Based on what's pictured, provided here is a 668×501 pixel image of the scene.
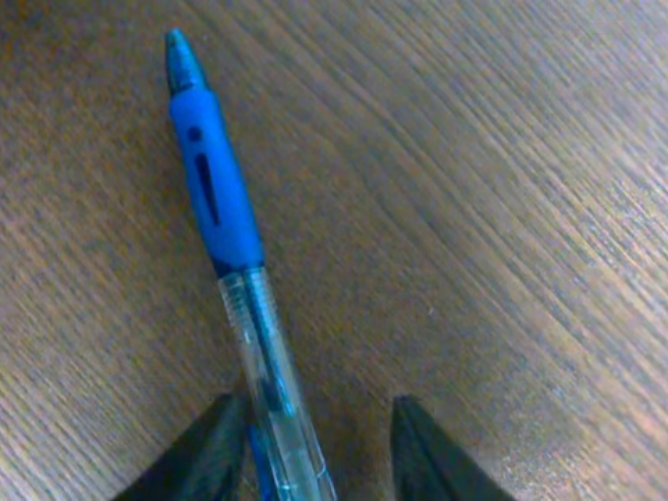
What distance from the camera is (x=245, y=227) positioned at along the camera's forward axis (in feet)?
0.317

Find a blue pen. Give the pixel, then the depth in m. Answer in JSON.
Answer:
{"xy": [215, 196], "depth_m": 0.096}

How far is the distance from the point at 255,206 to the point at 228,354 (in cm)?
3.5

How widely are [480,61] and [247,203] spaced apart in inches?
2.94

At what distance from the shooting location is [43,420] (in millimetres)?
93

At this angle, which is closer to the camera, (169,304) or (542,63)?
(169,304)

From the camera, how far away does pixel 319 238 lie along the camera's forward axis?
108 millimetres

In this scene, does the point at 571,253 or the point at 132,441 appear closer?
the point at 132,441

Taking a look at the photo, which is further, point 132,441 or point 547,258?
point 547,258

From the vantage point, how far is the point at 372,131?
11.4 cm

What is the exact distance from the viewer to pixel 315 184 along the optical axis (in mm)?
110

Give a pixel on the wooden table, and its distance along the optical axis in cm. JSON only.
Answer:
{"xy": [546, 209], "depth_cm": 11.8}

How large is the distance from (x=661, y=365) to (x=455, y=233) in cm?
6.3

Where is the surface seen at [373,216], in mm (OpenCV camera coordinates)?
(10, -8, 111)

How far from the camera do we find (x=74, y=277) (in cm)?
9.8

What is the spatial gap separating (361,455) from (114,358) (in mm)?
59

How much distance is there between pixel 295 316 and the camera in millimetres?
104

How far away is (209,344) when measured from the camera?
0.100 metres

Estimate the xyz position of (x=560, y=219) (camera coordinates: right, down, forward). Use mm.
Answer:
(58, -8, 119)
